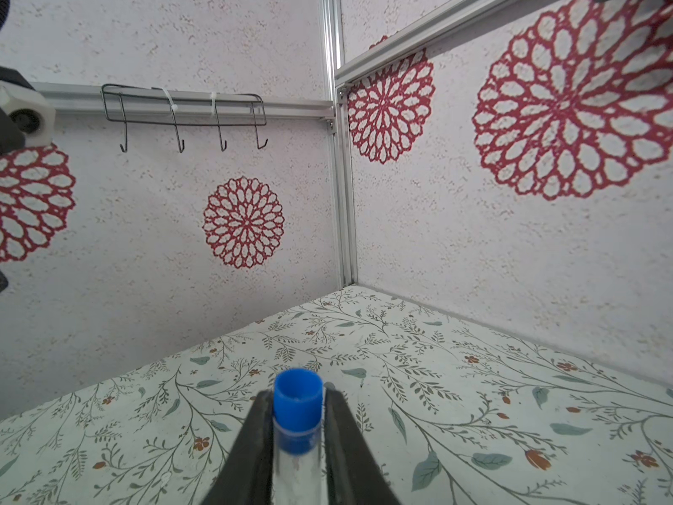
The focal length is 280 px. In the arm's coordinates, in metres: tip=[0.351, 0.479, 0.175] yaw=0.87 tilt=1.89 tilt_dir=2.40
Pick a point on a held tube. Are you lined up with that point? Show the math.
Held tube: pixel (295, 477)
Where the gripper would land if lowered straight down: (297, 406)
Error right in the image ≈ -0.002 m
Error up in the image ≈ -0.013 m
Image right, in the arm's axes = (cos(yaw), sin(yaw)) = (cos(0.87), sin(0.87)) = (0.645, 0.764)
Image up, in the arm's axes = (-sin(yaw), cos(yaw)) = (-0.764, 0.645)
Move = error right × image right + error up × image up = -0.002 × (0.645, 0.764) + (-0.013) × (-0.764, 0.645) = (0.009, -0.010) m
New position = tip + move = (0.351, 0.479) + (0.009, -0.010) = (0.360, 0.469) m
Distance to move = √(0.009² + (-0.010)²) = 0.013 m
Lined up (within 0.02 m)? 0.013 < 0.02, so yes
